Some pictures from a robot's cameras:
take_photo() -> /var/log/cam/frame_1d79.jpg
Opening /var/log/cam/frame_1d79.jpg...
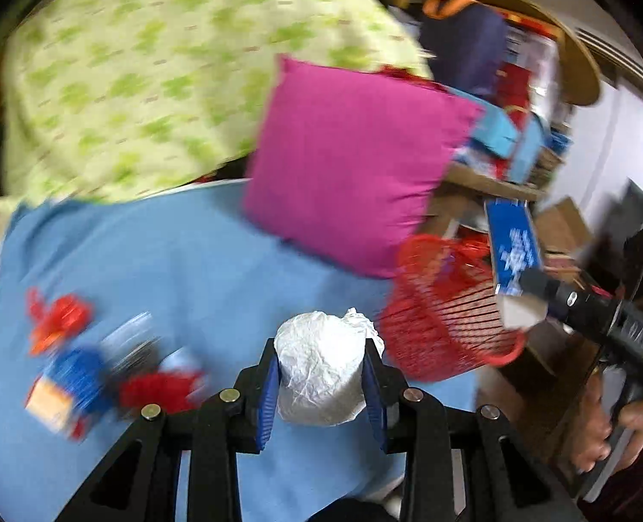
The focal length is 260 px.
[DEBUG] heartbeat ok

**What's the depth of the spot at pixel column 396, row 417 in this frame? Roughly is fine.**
about 66 mm

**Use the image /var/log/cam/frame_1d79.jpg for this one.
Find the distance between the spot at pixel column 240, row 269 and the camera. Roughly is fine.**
about 427 mm

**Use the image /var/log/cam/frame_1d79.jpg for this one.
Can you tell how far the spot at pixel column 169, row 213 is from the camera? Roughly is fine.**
about 538 mm

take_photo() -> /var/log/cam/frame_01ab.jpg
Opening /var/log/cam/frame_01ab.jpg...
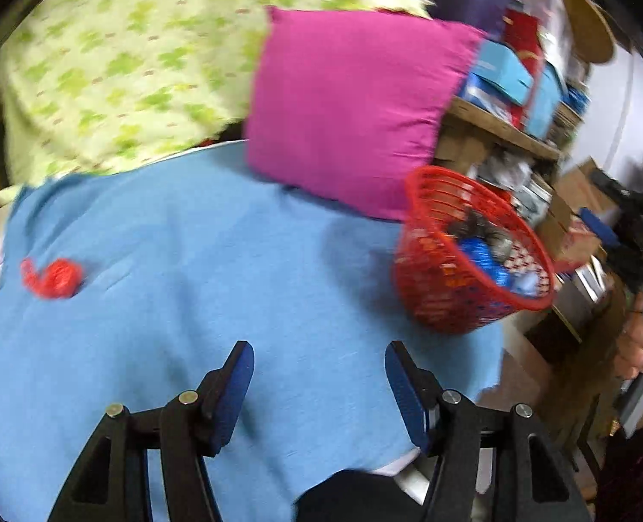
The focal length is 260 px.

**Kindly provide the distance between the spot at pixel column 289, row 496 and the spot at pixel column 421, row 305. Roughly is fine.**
about 260 mm

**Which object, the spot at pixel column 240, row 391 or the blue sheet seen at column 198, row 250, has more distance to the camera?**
the blue sheet seen at column 198, row 250

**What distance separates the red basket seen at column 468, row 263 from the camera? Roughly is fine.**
about 204 mm

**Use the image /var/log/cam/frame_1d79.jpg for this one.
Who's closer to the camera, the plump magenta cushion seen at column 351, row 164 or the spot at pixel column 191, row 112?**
the plump magenta cushion seen at column 351, row 164

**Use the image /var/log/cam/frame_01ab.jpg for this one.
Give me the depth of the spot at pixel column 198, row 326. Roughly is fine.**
about 258 mm

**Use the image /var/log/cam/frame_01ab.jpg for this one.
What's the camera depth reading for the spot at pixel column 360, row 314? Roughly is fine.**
about 310 mm

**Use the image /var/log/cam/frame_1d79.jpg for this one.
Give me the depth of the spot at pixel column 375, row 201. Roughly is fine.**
about 391 mm

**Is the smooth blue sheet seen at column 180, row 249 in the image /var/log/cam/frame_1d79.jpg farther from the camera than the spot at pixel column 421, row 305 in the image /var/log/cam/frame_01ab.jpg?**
yes

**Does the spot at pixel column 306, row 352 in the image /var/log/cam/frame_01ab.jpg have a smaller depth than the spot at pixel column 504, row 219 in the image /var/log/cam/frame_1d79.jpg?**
no

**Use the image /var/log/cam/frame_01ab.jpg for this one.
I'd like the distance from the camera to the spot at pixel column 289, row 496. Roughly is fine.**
about 171 mm

